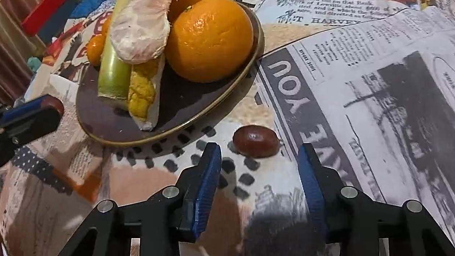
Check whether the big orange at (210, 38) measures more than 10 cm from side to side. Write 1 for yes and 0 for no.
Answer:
0
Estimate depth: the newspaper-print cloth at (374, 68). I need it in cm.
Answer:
15.9 cm
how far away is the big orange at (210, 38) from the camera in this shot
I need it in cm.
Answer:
13.7 cm
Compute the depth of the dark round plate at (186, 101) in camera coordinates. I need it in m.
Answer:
0.165 m
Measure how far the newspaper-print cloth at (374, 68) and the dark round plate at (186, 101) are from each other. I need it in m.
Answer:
0.147 m
